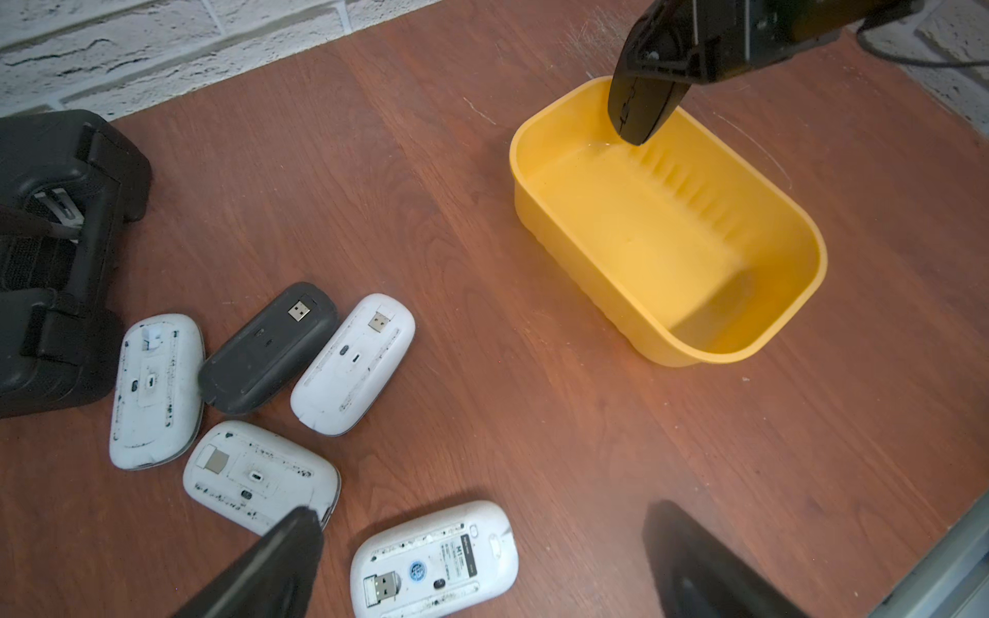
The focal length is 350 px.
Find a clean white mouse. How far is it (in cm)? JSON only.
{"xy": [341, 382], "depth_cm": 26.3}
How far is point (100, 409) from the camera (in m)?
0.280
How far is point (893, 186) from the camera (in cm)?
37.0
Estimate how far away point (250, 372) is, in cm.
26.4
